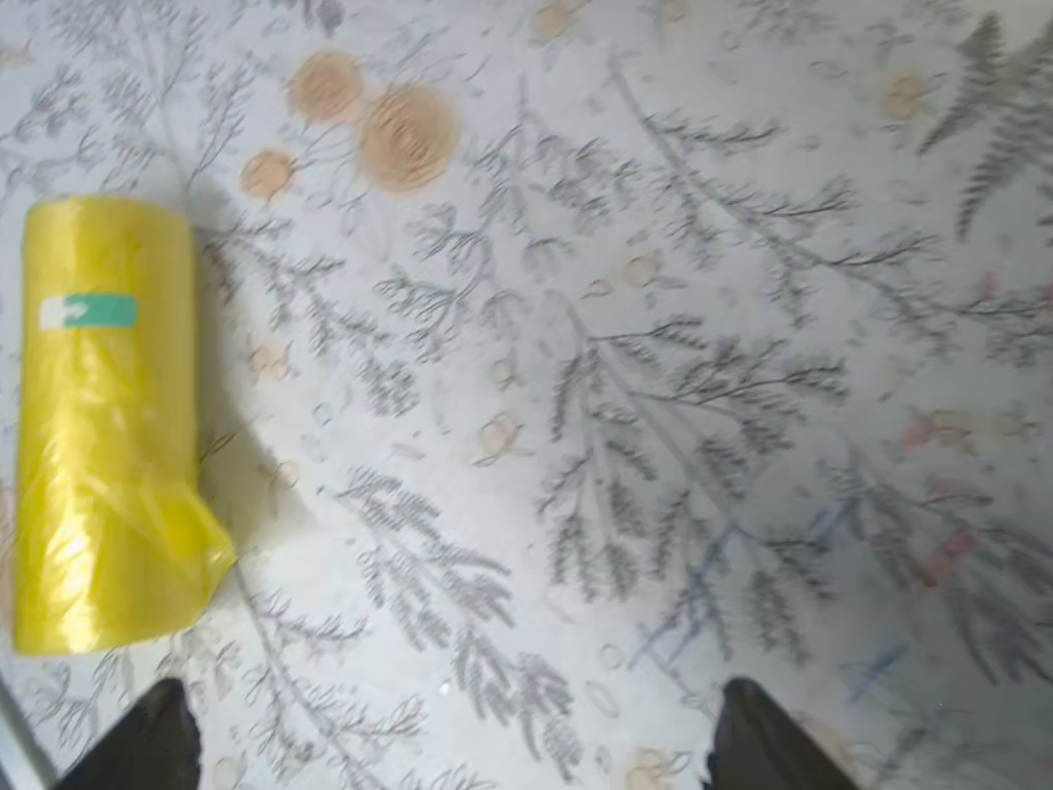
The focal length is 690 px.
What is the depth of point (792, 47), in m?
0.227
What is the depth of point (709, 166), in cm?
22.6
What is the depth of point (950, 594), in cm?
18.8
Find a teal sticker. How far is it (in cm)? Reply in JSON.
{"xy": [76, 308], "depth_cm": 21.1}
